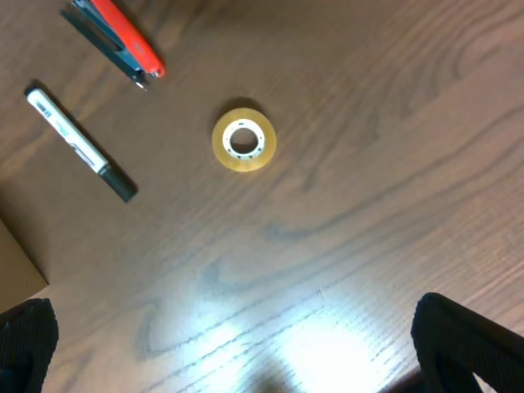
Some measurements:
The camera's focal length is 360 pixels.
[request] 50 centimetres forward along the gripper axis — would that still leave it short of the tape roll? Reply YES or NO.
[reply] NO
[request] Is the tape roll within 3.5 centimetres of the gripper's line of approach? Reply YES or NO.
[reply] YES
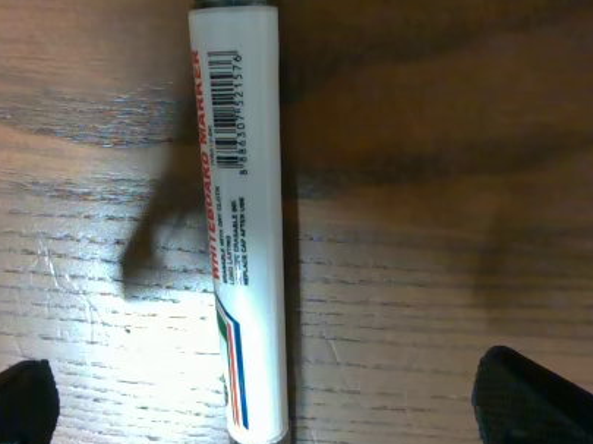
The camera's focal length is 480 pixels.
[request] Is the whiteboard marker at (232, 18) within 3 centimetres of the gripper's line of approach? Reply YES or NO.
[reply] NO
